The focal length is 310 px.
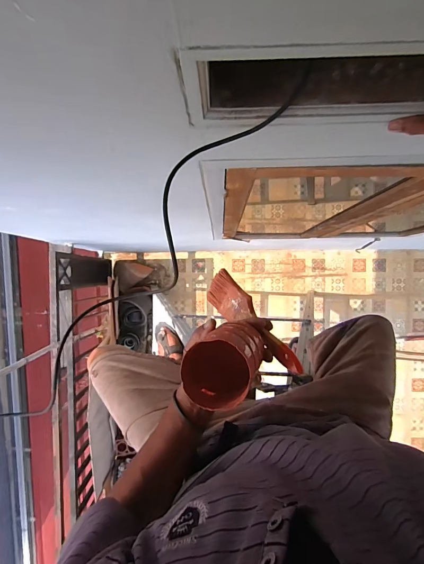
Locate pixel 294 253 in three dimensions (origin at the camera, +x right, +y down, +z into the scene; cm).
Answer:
(67.8, -23.2, 255.4)

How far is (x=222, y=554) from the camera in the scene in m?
0.229

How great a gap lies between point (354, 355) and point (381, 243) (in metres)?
2.225

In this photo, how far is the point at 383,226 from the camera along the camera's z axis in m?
2.501

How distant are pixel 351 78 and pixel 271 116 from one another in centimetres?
11.1

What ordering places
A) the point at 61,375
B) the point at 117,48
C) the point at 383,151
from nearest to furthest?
the point at 383,151, the point at 117,48, the point at 61,375

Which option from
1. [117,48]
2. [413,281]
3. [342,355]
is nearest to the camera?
[342,355]

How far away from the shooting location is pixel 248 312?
492 mm

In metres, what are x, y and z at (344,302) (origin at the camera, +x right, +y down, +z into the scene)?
(1.085, 0.167, 2.555)

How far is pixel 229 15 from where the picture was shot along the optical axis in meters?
0.496

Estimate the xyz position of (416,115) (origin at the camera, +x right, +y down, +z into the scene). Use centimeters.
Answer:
(27.2, -22.2, 41.5)

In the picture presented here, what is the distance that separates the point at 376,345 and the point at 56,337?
1583mm

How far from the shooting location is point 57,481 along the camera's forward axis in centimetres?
172.0

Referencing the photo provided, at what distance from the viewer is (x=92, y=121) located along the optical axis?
1.100 metres

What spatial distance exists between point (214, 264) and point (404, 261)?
1524 millimetres

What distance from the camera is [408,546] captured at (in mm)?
204

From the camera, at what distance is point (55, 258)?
5.543ft

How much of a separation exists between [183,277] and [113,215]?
1.291 m

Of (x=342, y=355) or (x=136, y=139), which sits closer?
(x=342, y=355)

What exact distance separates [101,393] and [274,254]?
2070 millimetres

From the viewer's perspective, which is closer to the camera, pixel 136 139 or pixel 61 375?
pixel 136 139

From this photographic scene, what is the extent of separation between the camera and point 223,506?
0.916ft

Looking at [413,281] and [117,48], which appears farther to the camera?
[413,281]
